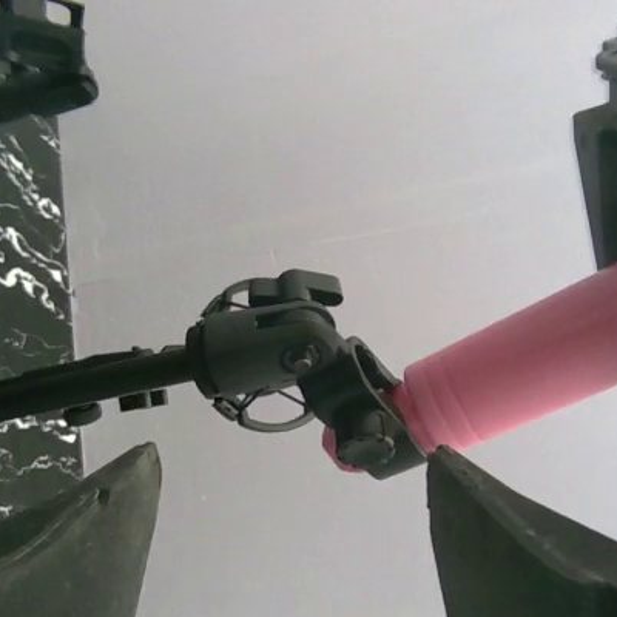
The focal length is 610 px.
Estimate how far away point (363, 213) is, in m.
0.648
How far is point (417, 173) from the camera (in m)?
0.646
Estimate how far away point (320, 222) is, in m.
0.654
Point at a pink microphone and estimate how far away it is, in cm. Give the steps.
Pixel: (574, 346)
Edges: (522, 311), (569, 405)
Size in the image = √((569 − 522)² + (405 − 311)²) = 105 px
Real size ≈ 3.1 cm
Depth = focal length × real size ÷ size in the image = 610 × 3.1 ÷ 105 = 18.0 cm
